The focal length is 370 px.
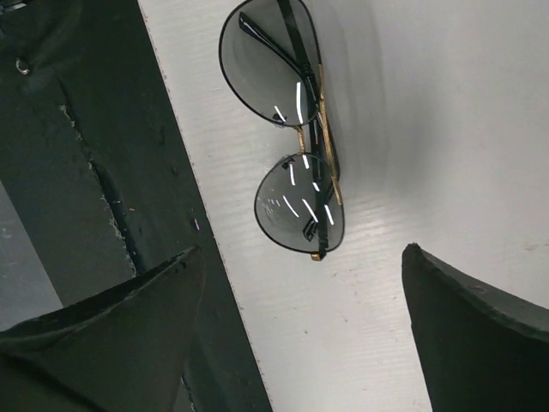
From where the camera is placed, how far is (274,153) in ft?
0.699

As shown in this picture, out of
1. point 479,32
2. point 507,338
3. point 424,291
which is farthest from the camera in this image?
point 479,32

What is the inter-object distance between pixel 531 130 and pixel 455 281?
0.138 metres

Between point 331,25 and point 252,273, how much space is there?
0.499ft

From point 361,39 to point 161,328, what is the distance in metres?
0.163

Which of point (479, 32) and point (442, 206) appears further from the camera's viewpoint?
point (442, 206)

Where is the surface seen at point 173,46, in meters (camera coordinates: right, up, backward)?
(-0.054, 0.086, -0.203)

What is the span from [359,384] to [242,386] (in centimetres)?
8.6

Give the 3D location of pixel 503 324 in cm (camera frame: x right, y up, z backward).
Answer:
(4.5, -2.3, -7.0)

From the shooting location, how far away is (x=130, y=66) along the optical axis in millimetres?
210

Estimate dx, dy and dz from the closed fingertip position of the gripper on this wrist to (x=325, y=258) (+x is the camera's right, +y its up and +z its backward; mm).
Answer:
(21, -16, -80)

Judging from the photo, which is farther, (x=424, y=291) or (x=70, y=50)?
(x=70, y=50)

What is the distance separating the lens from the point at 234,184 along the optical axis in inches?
8.78

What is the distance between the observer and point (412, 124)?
0.641 ft

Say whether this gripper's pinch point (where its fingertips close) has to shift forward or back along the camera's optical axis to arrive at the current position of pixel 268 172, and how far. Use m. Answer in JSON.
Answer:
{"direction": "forward", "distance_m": 0.067}

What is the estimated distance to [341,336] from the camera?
24.7 cm

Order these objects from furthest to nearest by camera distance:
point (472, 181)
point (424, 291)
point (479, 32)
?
point (472, 181) > point (479, 32) > point (424, 291)

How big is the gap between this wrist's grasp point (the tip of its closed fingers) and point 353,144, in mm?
82

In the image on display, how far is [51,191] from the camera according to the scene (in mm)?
243

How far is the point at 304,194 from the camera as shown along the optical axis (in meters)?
0.210

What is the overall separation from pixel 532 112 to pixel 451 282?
14.1 cm

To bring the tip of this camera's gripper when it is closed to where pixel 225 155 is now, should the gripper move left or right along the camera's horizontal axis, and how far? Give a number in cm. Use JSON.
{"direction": "left", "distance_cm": 3.9}

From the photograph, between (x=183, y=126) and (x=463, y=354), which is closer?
(x=463, y=354)

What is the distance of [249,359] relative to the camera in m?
0.265

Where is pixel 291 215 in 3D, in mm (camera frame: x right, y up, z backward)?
(10, -5, -215)

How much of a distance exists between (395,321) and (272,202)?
0.374 ft

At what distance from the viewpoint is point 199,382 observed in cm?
27.8
